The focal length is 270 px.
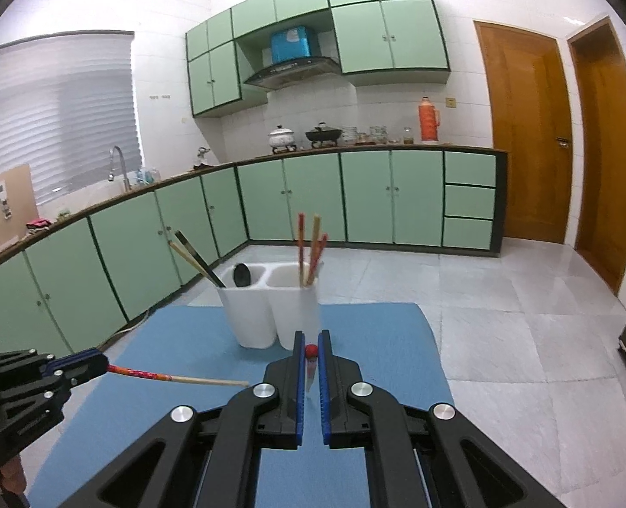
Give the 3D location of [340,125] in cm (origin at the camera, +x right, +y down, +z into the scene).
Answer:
(25.2, -117.8, 221.9)

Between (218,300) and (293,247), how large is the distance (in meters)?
0.86

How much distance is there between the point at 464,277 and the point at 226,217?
72.74 inches

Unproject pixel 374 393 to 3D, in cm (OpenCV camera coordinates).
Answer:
(1.9, 4.2, 7.1)

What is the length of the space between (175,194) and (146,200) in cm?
25.1

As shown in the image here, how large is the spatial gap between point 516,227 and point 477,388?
1.88m

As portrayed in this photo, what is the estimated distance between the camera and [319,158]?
1878 mm

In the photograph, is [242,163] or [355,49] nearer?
[355,49]

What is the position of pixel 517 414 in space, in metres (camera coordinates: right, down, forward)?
(0.714, 0.538, 0.581)

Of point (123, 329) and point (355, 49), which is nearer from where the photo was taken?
point (123, 329)

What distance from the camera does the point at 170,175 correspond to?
2103 mm

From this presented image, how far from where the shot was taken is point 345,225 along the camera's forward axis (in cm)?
202.8

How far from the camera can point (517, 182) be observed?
177.3 cm

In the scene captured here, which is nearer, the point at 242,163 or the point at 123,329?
the point at 123,329

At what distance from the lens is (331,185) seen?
1.93 m

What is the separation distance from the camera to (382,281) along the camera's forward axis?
1552 mm

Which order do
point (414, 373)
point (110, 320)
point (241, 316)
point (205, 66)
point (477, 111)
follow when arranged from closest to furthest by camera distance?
point (414, 373), point (241, 316), point (110, 320), point (477, 111), point (205, 66)

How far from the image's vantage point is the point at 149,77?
166.6 cm

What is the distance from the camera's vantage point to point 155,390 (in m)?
0.33

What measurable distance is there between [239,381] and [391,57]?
2.03m

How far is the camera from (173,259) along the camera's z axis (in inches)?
63.50

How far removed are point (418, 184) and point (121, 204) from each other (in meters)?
1.88

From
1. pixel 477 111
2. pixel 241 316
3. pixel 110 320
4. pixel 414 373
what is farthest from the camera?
pixel 477 111
